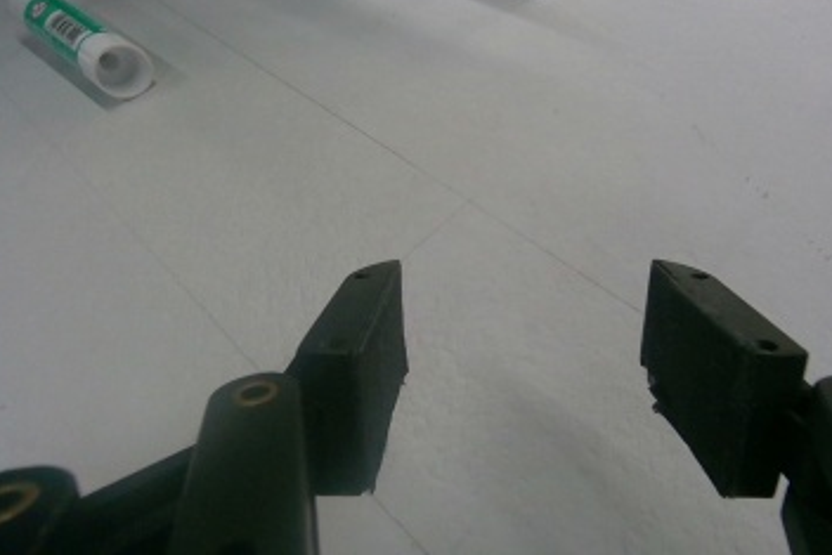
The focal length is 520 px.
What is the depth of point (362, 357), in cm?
7.2
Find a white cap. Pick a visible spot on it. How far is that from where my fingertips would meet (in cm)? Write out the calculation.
Where the fingertips would meet: at (519, 300), depth ≈ 11.2 cm
White cap: at (117, 64), depth ≈ 23.1 cm
Forward = object depth − fingertip depth = 23.1 − 11.2 = 11.9 cm
Right of the fingertips ≈ -17.3 cm
Down from the fingertips ≈ -10.0 cm
Total distance = √(forward² + right² + down²) = √(11.9² + (-17.3)² + (-10.0)²) = 23.3 cm
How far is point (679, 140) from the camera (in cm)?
20.4
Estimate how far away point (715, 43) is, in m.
0.238
